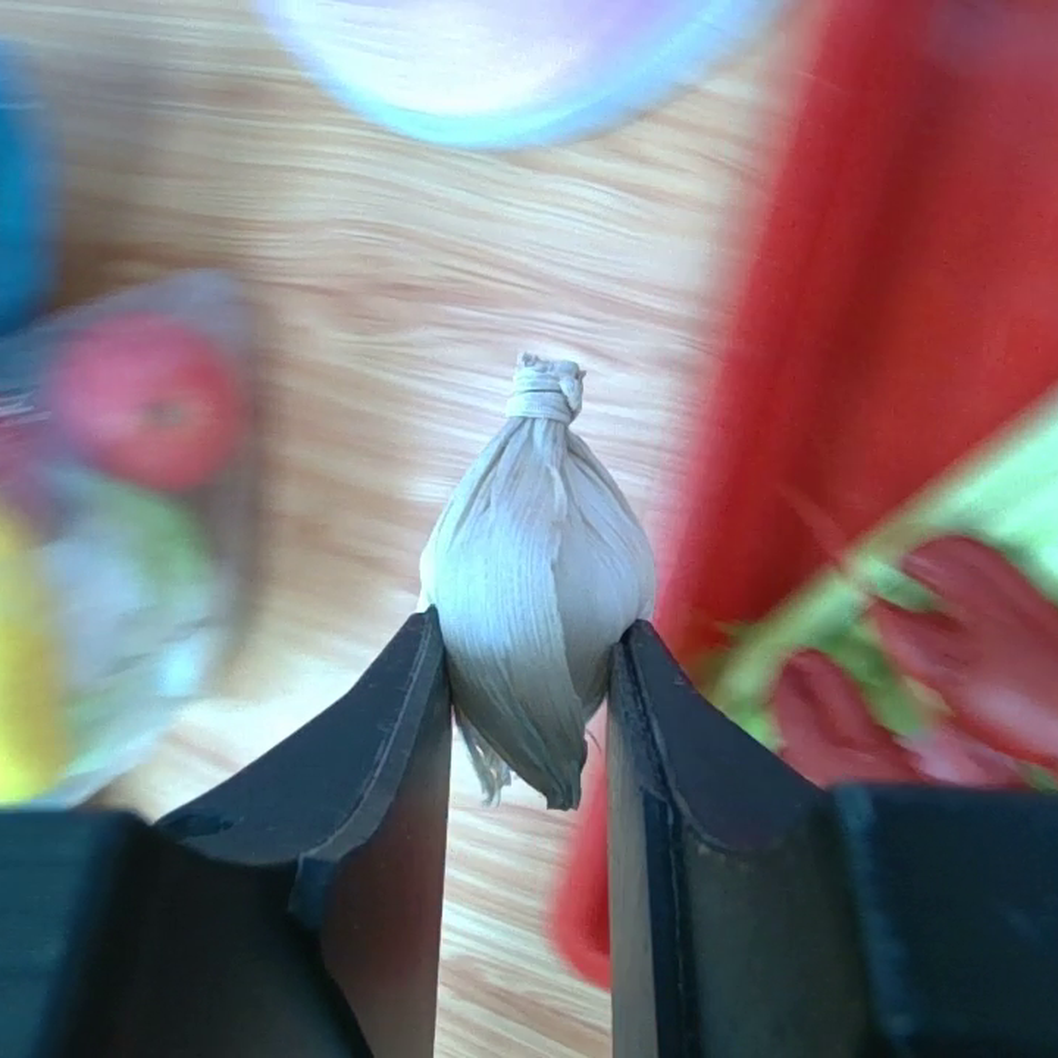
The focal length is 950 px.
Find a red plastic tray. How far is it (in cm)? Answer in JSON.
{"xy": [1036, 137], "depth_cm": 30.1}
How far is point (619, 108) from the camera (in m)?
0.350
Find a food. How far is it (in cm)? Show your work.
Location: (147, 398)
Edge pixels: (112, 474), (185, 327)
Size in pixels = sqrt((185 - 112)**2 + (474 - 327)**2) = 164 px
Real size ~ 7.0 cm
Distance = focal length * real size / size in pixels = 950 * 7.0 / 164 = 40.5 cm
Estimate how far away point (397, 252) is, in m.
0.397
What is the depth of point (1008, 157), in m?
0.305
